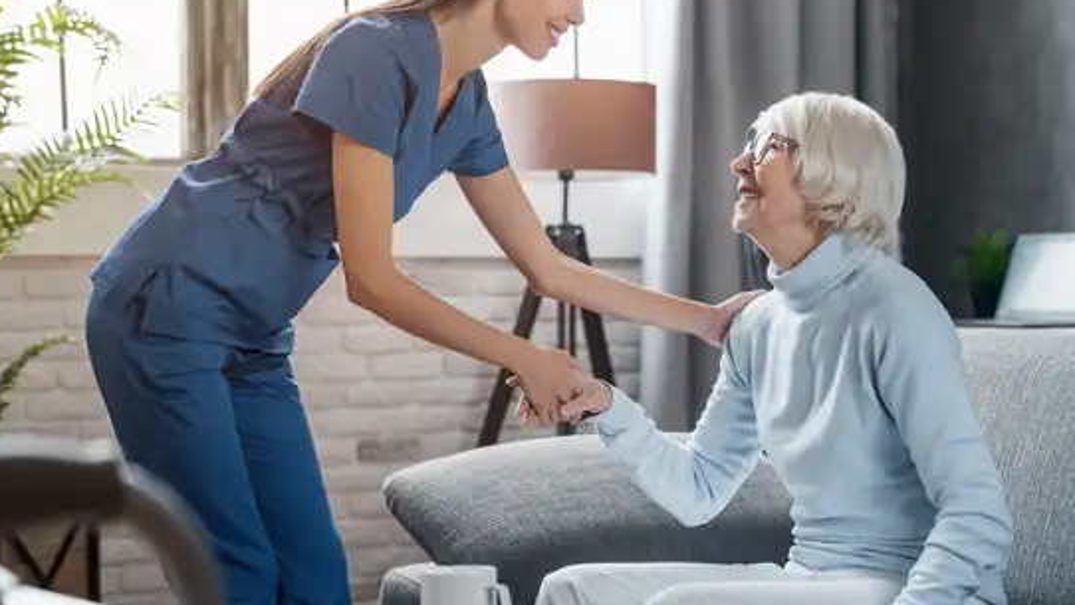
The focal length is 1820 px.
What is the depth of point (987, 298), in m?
4.438
